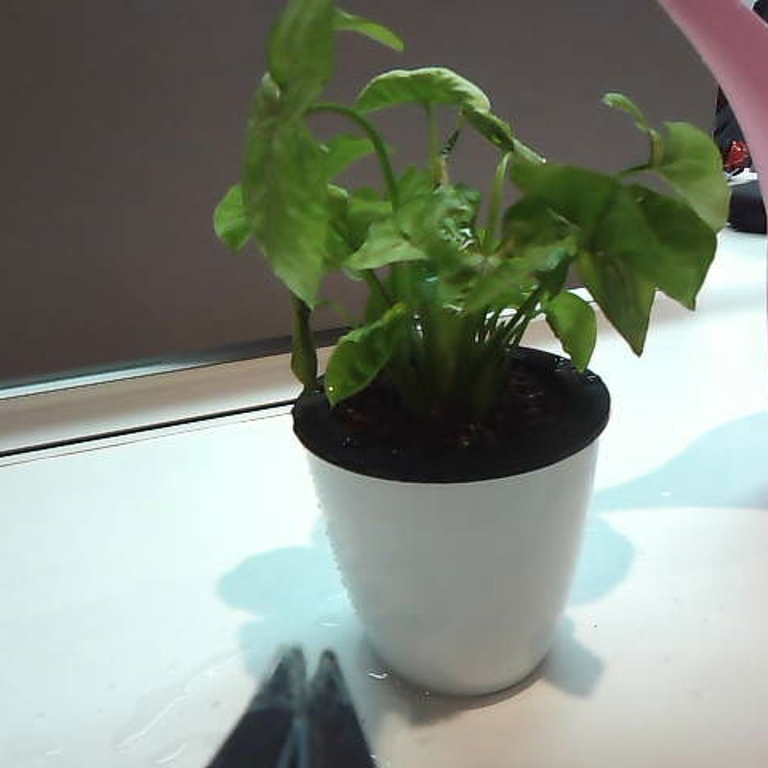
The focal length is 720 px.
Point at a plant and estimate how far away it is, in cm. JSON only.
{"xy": [460, 272], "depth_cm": 23.5}
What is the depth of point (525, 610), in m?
0.297
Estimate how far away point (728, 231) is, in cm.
110.9
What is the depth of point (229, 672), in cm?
34.7
